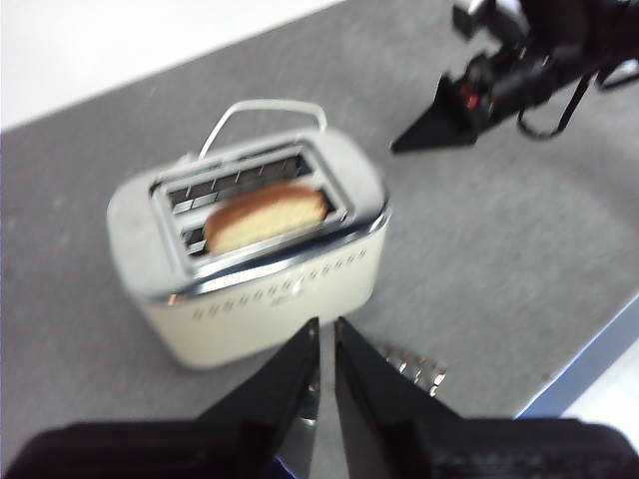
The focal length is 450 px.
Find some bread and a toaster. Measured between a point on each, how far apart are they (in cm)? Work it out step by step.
Bread: pixel (285, 207), depth ≈ 36.9 cm
Toaster: pixel (225, 306), depth ≈ 38.1 cm
Difference across the image ≈ 9.8 cm
Depth difference = 38.1 - 36.9 = 1.2 cm
Distance = √(difference across the image² + depth difference²) = √(9.8² + 1.2²) = 9.9 cm
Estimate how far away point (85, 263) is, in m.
0.584
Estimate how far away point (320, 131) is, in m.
0.464
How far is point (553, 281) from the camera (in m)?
0.579
